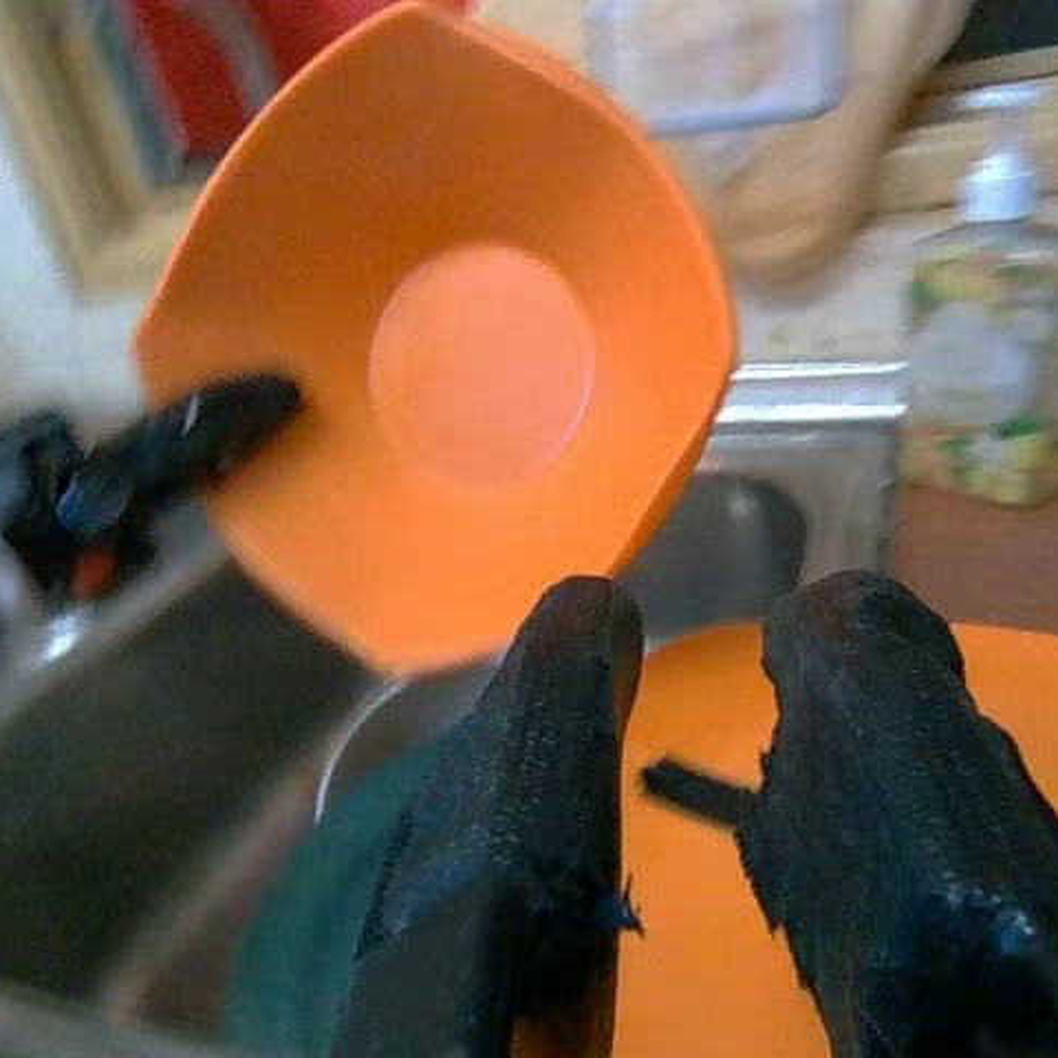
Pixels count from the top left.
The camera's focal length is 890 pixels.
The answer for where the faucet is vertically in the image relative to the orange plate at 441,236 is up.
the depth move for the soap bottle to reach the faucet, relative to the camera, is farther
The soap bottle is placed, relative to the orange plate at 441,236, to the right in this shot.
